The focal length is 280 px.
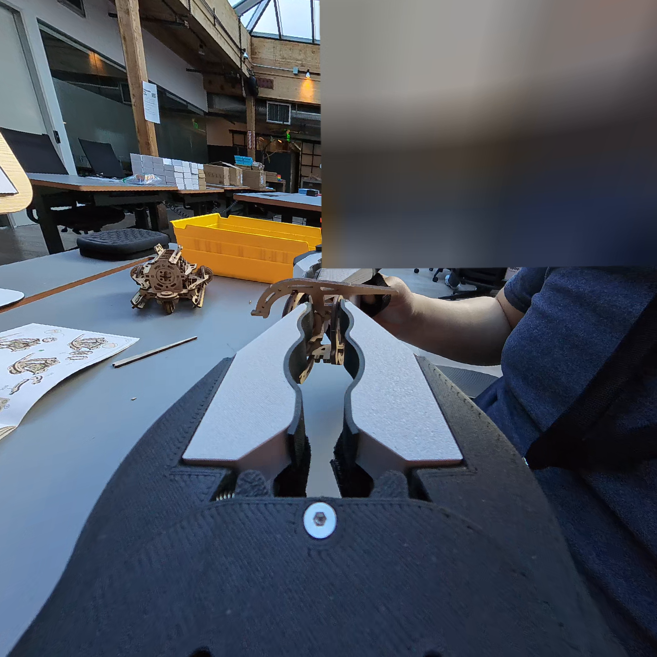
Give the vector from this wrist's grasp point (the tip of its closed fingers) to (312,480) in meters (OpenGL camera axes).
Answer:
(-0.012, -0.135, -0.065)

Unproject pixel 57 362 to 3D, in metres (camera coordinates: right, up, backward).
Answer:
(-0.277, -0.035, -0.281)

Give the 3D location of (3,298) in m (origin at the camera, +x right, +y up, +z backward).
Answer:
(-0.470, 0.043, -0.398)

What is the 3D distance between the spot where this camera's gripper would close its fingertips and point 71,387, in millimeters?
287

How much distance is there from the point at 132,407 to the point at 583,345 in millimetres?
380

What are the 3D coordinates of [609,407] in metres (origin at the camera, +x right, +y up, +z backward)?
(0.170, -0.048, -0.167)

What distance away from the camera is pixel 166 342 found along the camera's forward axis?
0.360 metres

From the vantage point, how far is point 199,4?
4.716 m

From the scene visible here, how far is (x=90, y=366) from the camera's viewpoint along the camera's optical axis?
11.83 inches

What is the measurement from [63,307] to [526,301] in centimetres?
63.3

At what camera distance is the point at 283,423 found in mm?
72

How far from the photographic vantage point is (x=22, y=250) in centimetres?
281.3

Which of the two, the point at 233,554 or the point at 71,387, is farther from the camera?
the point at 71,387

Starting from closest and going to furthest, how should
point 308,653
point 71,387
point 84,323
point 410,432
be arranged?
point 308,653 < point 410,432 < point 71,387 < point 84,323

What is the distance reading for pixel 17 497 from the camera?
182mm

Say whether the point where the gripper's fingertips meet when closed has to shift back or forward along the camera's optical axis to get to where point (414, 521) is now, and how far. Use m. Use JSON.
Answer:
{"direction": "back", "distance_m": 0.103}

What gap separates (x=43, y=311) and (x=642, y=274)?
2.109 ft

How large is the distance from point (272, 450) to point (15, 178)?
579 millimetres

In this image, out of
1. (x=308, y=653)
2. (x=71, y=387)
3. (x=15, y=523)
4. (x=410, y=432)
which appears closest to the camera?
(x=308, y=653)

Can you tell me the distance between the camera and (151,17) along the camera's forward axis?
4974 mm

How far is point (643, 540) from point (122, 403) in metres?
0.380

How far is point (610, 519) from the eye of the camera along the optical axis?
0.523ft

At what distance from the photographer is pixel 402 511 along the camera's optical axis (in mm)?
51

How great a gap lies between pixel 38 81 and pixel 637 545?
6.364m

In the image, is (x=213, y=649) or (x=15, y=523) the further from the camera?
(x=15, y=523)

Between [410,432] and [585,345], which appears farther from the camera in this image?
[585,345]

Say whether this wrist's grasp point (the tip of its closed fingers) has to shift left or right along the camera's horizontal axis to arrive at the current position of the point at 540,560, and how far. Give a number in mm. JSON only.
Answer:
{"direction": "right", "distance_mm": 38}
